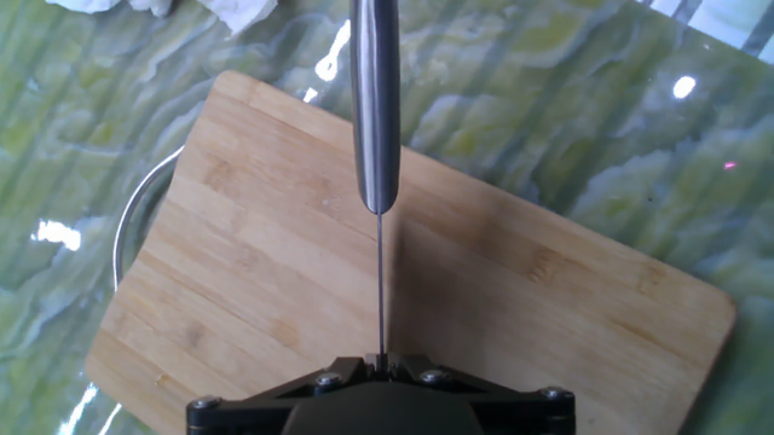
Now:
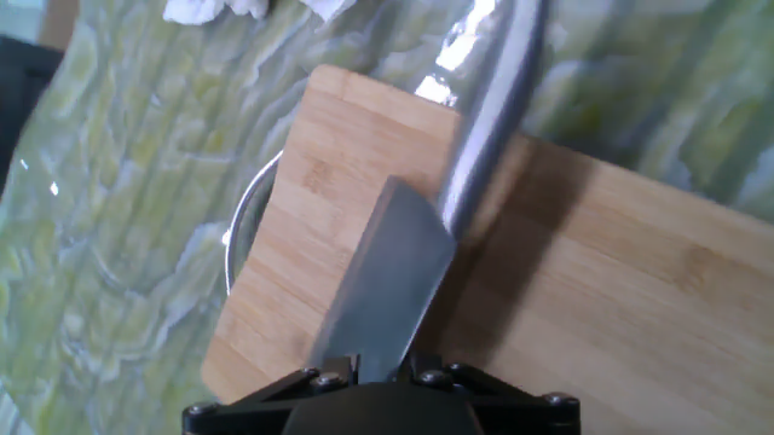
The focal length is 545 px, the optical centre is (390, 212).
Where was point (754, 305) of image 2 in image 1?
[580, 293]
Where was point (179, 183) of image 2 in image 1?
[58, 173]
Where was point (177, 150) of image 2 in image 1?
[57, 139]
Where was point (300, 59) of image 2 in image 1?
[203, 62]
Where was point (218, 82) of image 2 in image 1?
[109, 74]
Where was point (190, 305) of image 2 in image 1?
[69, 299]
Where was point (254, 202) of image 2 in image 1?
[148, 196]
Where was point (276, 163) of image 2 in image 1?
[175, 159]
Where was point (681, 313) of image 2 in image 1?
[529, 300]
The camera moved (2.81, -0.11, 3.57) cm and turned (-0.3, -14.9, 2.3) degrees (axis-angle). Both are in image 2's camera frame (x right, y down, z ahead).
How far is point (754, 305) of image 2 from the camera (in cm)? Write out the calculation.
Same point in image 1: (580, 293)
Lens distortion: small
Without the rotation = (580, 293) rotated by (0.3, 14.9, -2.3) degrees = (763, 289)
Parallax in y = 289 − 305 = -16 px
Pixels from centre = 289 − 212 = 77 px
Depth = (focal length × move down − pixels from centre × move ahead) ÷ parallax = (545 × (-0.11) − 77 × 3.57) ÷ (-16) = (-59.95 − 274.89) ÷ (-16) = -334.84 ÷ (-16) = 20.9 cm
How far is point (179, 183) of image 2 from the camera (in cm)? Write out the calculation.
Same point in image 1: (58, 173)
Lens distortion: small
Without the rotation = (58, 173) rotated by (0.3, 14.9, -2.3) degrees = (228, 184)
Parallax in x = 228 − 179 = 49 px
Pixels from centre = 228 − 390 = -162 px
Depth = (focal length × move right − pixels from centre × move ahead) ÷ parallax = (545 × 2.81 − (-162) × 3.57) ÷ 49 = (1531.45 − (-578.34)) ÷ 49 = 2109.79 ÷ 49 = 43.1 cm
